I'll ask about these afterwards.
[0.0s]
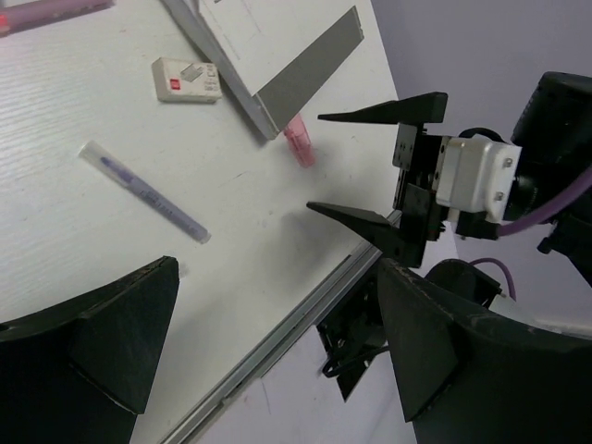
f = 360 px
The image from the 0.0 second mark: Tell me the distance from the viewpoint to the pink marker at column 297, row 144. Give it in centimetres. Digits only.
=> 39.8
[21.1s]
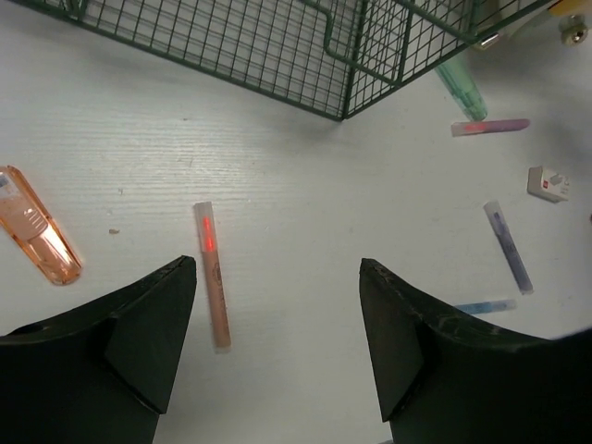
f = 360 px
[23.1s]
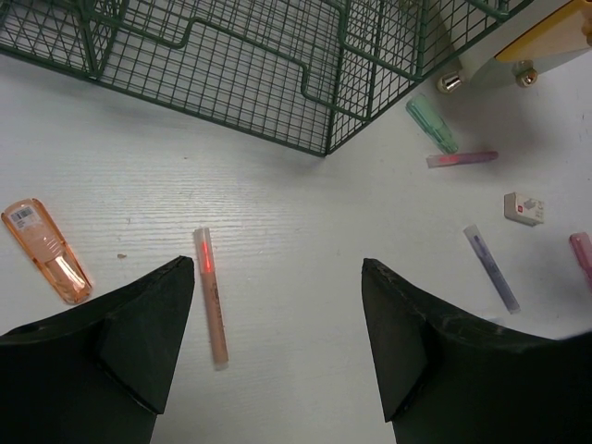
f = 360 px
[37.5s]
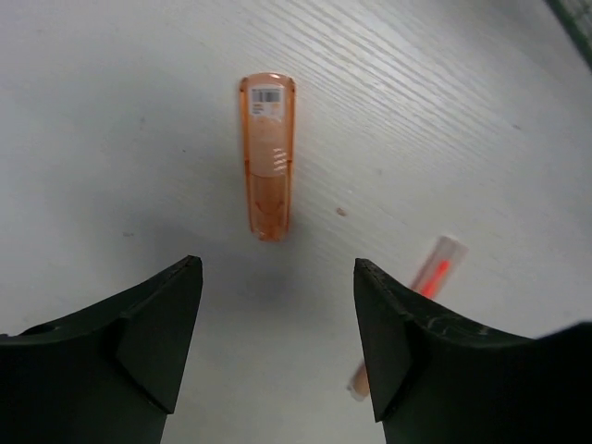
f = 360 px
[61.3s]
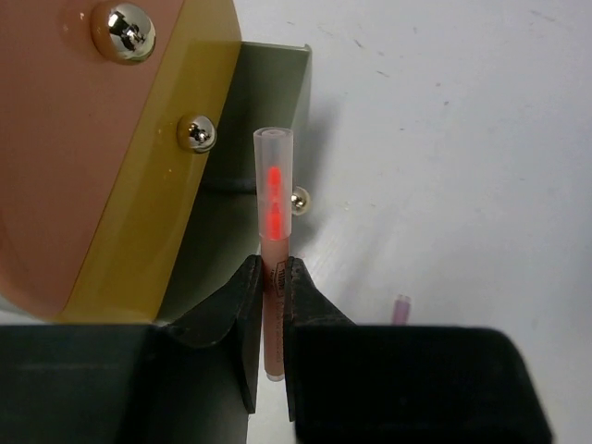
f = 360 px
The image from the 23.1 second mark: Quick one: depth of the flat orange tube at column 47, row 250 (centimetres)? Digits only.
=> 26.6
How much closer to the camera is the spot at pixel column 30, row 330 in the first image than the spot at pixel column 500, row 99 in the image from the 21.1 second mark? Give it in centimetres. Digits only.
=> 35.2
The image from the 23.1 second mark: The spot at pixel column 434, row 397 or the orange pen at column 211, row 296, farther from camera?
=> orange pen at column 211, row 296
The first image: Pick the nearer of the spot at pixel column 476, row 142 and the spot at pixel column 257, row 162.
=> spot at pixel column 476, row 142
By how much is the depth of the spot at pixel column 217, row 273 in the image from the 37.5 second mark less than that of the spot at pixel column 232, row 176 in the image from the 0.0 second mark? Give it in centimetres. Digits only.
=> 13.4
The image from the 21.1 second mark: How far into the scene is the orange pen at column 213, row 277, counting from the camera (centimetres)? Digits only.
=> 28.3
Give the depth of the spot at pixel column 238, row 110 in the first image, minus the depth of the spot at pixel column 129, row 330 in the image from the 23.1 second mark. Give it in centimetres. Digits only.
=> 26.4
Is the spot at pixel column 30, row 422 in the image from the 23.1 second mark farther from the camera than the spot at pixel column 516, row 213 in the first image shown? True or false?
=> false
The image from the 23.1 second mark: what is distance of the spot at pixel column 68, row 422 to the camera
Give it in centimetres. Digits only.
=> 7.0
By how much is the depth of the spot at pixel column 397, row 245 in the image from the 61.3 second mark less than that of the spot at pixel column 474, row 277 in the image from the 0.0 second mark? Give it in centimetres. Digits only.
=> 8.8
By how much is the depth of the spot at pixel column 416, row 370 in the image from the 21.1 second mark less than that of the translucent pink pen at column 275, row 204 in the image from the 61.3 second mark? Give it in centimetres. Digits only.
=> 4.6
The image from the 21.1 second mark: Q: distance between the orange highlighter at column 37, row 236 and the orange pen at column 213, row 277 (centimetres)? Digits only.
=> 12.1
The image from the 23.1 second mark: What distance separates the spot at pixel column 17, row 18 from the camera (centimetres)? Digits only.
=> 29.6
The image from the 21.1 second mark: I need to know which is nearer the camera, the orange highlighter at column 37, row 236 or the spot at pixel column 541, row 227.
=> orange highlighter at column 37, row 236
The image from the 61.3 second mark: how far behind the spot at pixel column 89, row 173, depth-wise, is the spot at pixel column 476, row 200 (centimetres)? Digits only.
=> 17.9
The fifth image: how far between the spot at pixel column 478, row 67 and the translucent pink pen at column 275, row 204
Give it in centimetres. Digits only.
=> 33.2
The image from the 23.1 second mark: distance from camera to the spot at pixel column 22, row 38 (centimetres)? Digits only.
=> 29.5
